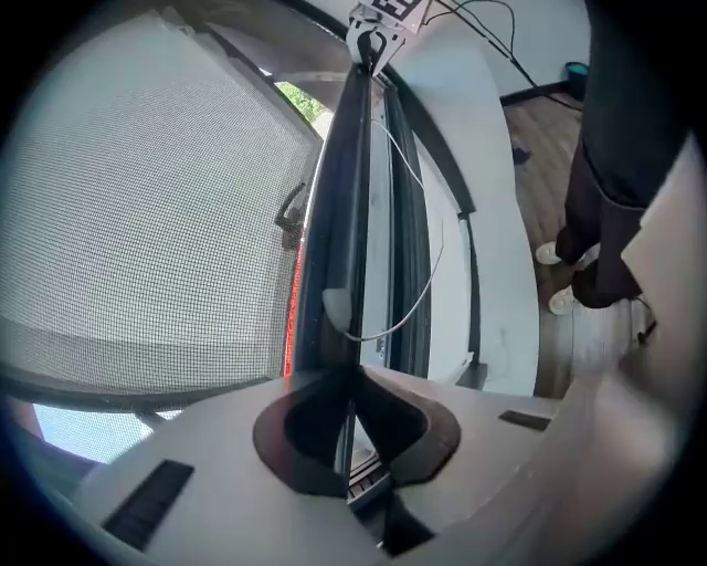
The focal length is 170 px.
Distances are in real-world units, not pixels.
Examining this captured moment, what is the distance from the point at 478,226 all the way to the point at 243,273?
1.154 m

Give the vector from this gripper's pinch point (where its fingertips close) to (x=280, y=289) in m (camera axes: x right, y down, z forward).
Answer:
(-0.193, -0.036, 0.289)

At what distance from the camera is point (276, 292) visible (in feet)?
1.296

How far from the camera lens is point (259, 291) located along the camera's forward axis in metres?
0.358

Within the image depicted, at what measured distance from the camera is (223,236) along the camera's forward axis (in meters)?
0.284

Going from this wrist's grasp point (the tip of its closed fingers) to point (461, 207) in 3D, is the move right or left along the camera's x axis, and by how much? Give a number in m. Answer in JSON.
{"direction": "right", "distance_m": 0.644}

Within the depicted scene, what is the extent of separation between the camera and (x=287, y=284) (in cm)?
40.9

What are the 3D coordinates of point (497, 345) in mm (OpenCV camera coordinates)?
(729, 322, 662)

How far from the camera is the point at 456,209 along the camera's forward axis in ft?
2.835

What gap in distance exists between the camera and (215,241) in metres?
0.270

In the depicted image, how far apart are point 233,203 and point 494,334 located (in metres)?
1.141

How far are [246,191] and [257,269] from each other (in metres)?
0.186

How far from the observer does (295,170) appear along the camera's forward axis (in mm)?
452

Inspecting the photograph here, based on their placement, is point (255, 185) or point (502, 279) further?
point (502, 279)

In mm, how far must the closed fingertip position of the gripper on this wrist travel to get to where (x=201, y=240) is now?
350

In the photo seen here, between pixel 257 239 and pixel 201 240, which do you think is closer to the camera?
pixel 201 240

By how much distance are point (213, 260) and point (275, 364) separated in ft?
0.910

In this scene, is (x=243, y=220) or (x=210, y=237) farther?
(x=243, y=220)

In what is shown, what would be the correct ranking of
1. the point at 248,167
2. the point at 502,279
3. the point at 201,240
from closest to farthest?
the point at 201,240 < the point at 248,167 < the point at 502,279

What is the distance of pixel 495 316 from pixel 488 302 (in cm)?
8.3

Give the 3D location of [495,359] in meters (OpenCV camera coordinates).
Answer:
(0.717, 0.395, 0.649)

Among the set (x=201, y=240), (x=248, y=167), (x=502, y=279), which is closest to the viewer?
(x=201, y=240)

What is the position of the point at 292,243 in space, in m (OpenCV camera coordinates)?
(-0.159, -0.099, 0.411)

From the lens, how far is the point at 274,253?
1.305 ft

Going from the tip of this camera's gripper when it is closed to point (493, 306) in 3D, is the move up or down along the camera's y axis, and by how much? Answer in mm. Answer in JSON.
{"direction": "down", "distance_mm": 75}

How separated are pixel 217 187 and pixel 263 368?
0.418 m

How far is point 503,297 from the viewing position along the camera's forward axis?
694 mm
